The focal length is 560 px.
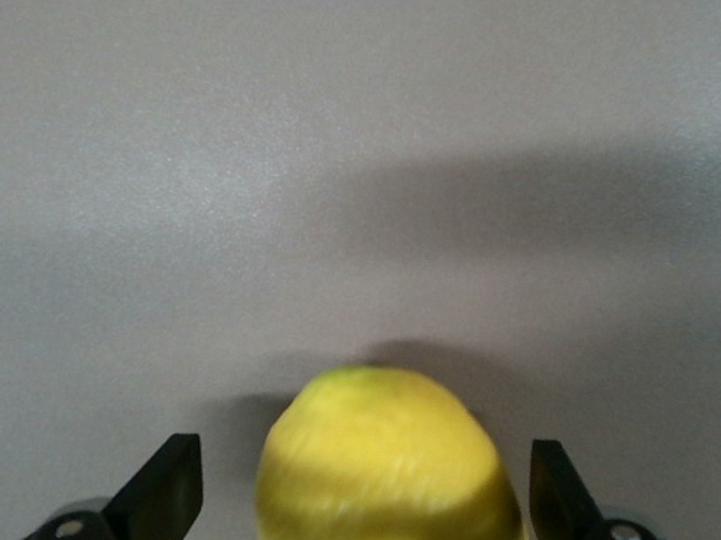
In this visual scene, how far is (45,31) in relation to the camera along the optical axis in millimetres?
172

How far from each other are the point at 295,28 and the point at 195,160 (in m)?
0.049

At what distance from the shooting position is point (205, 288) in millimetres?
176

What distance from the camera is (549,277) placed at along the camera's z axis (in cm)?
16.4

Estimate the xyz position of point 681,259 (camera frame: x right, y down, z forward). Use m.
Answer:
(0.095, -0.003, 0.159)

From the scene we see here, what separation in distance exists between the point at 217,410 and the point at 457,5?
143 mm

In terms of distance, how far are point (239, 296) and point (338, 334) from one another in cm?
3.3

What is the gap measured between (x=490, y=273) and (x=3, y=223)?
151mm

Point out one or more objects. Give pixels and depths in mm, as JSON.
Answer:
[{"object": "lemon", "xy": [390, 472], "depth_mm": 127}]

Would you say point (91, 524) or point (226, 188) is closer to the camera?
point (91, 524)

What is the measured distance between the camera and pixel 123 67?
17.1 cm

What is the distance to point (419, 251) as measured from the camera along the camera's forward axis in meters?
0.167

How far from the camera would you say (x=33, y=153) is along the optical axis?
17.7 centimetres

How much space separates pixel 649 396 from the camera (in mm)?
164

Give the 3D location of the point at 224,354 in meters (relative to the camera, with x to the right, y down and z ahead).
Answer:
(-0.042, 0.026, 0.178)

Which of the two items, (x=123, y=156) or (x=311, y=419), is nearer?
(x=311, y=419)

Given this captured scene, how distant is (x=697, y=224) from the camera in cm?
15.7

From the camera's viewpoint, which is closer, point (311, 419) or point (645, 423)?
point (311, 419)
